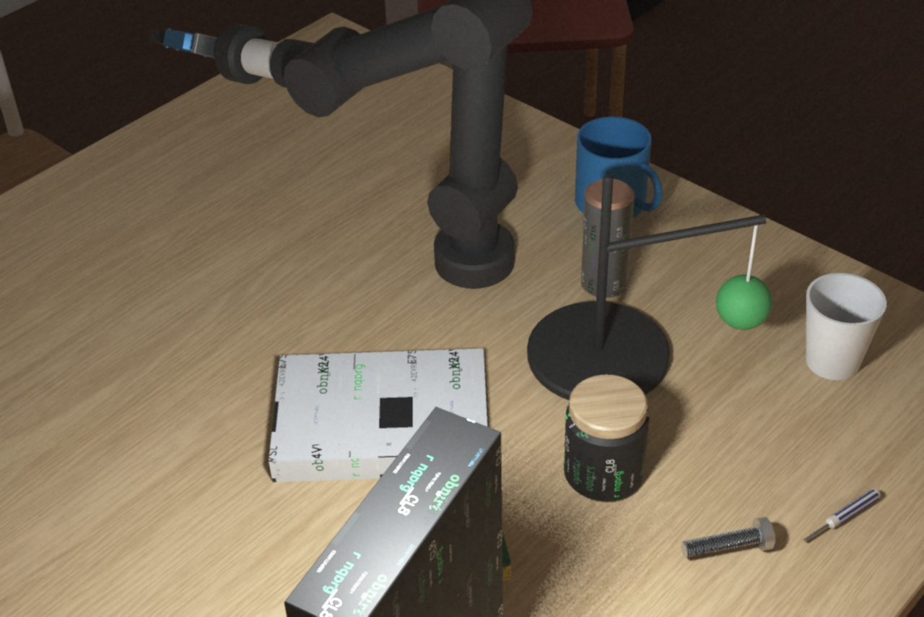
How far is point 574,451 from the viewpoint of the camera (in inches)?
50.94

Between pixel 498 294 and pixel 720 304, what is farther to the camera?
pixel 498 294

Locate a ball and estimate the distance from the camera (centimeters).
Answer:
(743, 302), 137.5 centimeters

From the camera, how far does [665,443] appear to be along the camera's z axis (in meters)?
1.378

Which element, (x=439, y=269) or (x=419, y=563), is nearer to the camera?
(x=419, y=563)

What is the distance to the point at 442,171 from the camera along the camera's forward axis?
1.724 m

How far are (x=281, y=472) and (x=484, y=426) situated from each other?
16.20 inches

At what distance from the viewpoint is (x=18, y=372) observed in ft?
4.845

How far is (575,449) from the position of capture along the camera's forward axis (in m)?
1.289

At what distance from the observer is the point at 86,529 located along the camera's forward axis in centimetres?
131.5

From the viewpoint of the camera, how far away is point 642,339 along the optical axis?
4.819ft

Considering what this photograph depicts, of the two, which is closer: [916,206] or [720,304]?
[720,304]

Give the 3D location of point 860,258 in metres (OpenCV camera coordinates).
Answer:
(0.859, -0.108, 2.951)

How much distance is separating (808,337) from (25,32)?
2.893 m

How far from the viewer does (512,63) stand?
355.6cm

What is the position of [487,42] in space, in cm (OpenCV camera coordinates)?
(2.5, -25.7, 132.2)

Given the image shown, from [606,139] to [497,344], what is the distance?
32.7 cm

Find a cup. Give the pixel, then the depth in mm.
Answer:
(838, 339), 1388 mm

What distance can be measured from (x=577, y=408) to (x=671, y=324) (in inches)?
10.75
